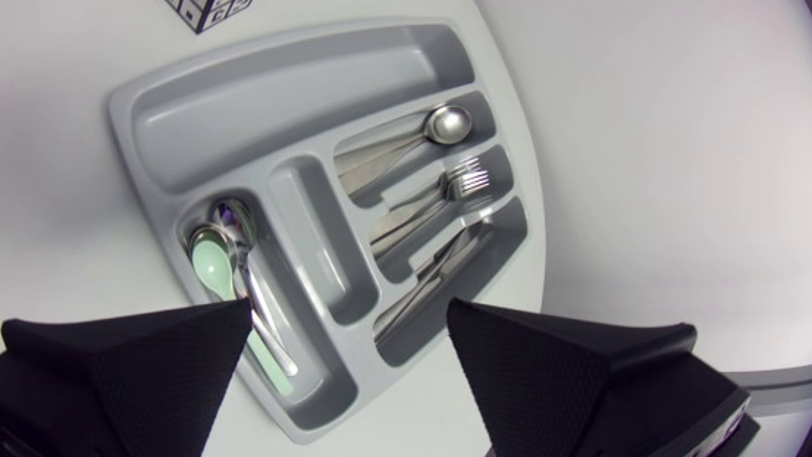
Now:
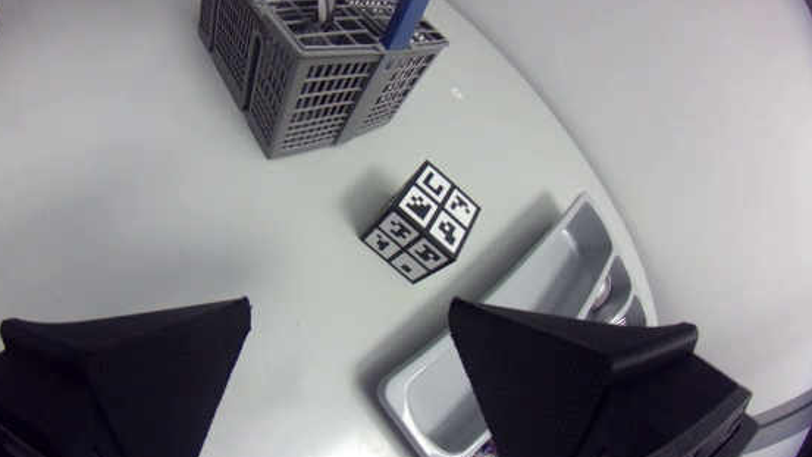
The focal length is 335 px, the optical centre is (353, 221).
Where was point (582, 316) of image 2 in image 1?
[397, 112]
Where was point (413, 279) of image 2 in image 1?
[196, 28]
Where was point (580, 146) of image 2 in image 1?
[486, 14]
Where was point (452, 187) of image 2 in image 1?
out of view
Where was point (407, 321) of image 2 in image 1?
[177, 64]
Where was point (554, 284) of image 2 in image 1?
[389, 95]
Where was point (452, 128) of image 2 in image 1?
out of view
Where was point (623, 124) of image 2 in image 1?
[537, 1]
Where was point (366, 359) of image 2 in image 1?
[122, 90]
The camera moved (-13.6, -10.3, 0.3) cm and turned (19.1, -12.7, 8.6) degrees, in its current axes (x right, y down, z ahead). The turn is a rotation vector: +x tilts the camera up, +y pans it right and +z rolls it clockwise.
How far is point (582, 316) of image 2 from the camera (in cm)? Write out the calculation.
Match in image 1: (397, 112)
Lens distortion: too large to triangulate
Estimated depth ≈ 26.3 cm
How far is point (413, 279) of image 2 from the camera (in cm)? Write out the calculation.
Match in image 1: (196, 28)
Lens distortion: too large to triangulate
Estimated depth ≈ 26.9 cm
